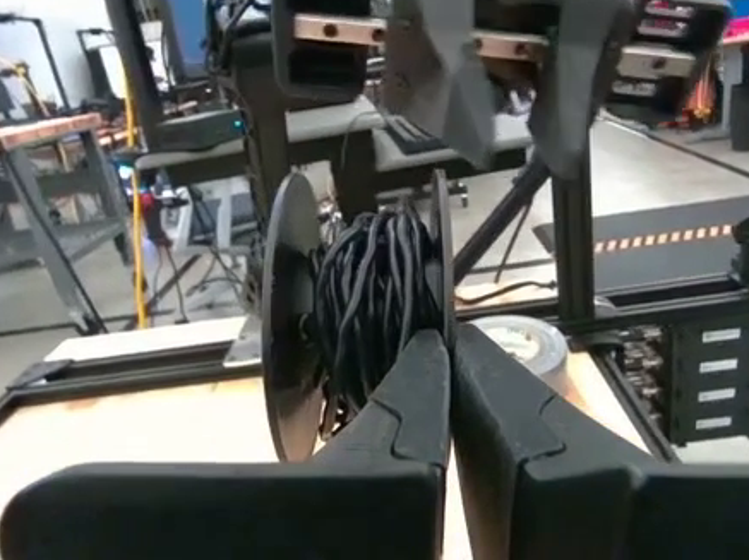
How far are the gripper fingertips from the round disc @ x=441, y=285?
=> Close to 14 mm.
